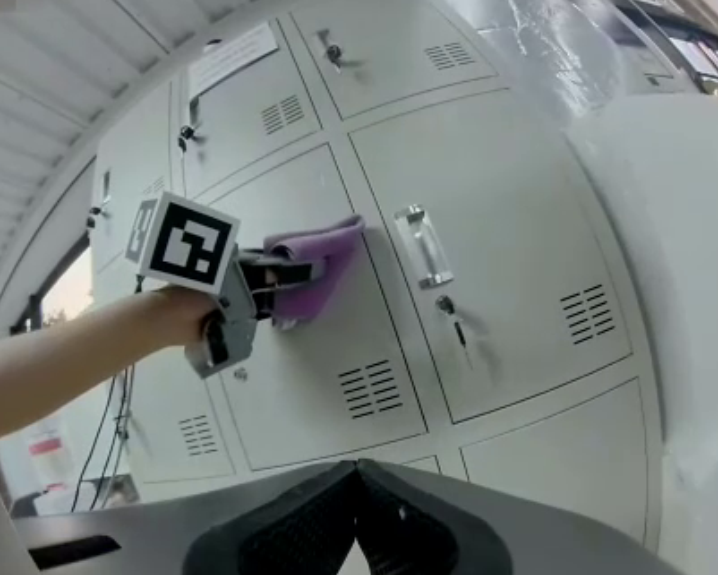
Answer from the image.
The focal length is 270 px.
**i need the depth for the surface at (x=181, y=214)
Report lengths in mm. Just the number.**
180

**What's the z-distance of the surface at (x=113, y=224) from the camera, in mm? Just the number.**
464

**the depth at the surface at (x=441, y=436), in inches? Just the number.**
11.2

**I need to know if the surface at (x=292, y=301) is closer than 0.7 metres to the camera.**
yes

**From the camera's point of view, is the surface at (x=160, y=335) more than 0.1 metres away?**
yes

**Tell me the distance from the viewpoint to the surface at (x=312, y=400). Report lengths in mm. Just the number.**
321

